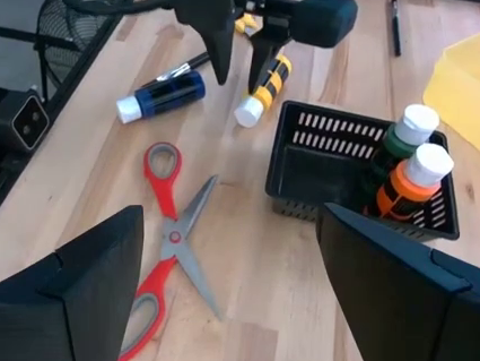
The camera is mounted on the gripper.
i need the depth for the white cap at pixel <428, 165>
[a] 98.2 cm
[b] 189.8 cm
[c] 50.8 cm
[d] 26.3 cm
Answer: d
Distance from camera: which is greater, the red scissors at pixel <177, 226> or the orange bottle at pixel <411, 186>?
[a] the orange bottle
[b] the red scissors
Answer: b
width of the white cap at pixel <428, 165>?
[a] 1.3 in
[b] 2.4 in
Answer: a
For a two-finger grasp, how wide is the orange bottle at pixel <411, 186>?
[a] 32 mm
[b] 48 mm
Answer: a
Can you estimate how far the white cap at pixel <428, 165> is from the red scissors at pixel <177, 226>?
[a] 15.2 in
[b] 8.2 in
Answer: b
